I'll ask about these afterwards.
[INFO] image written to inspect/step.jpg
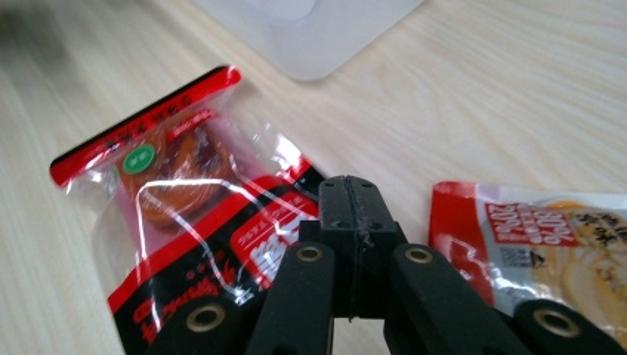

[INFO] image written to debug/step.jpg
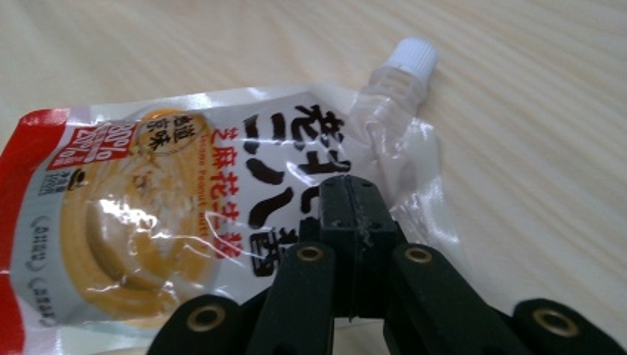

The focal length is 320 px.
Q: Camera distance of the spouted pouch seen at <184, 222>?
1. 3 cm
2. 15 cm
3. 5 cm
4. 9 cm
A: 4
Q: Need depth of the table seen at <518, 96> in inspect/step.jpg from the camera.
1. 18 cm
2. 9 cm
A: 1
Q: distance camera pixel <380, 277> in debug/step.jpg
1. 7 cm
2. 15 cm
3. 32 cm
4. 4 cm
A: 1
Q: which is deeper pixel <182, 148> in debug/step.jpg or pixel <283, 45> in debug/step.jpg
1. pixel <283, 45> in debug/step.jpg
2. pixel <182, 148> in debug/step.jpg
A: 1
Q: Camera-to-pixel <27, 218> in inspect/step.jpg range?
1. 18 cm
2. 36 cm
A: 1
